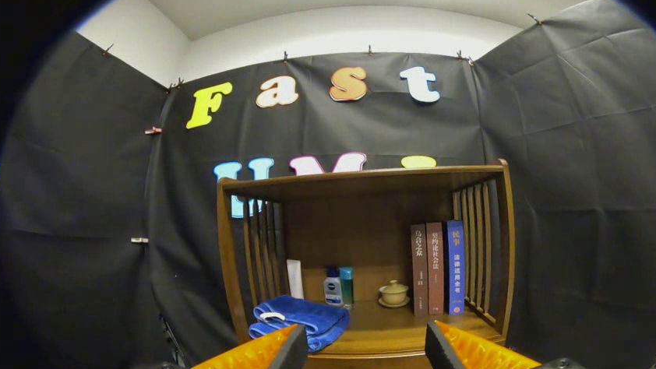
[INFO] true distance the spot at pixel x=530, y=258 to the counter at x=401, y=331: 30.1 in
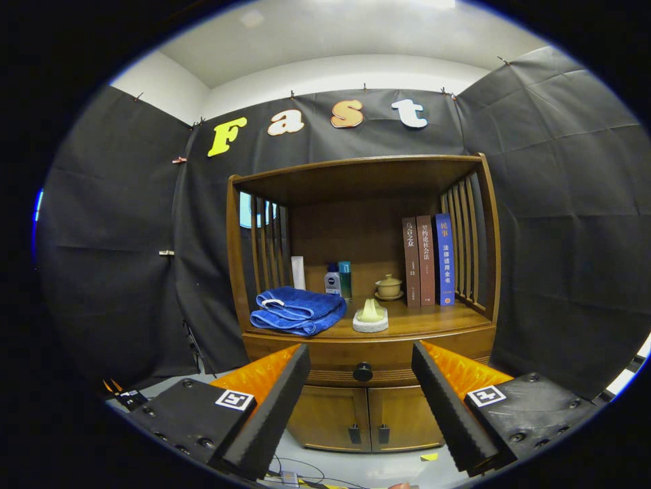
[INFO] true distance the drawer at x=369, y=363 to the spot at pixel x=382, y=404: 6.0 in
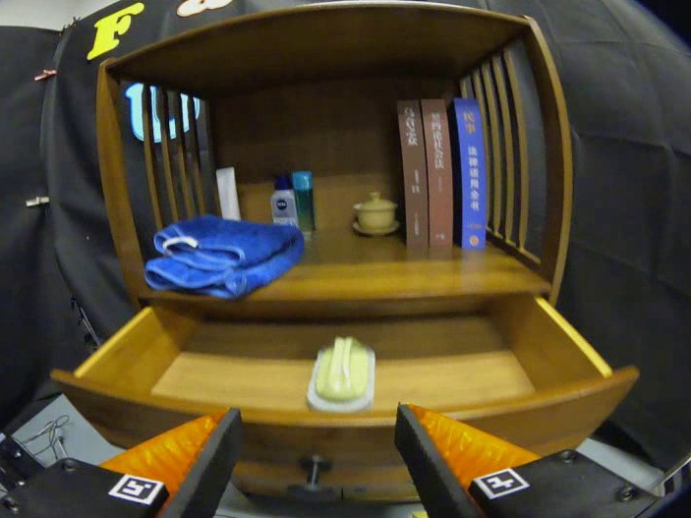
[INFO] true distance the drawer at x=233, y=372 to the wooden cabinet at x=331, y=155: 19.5 in
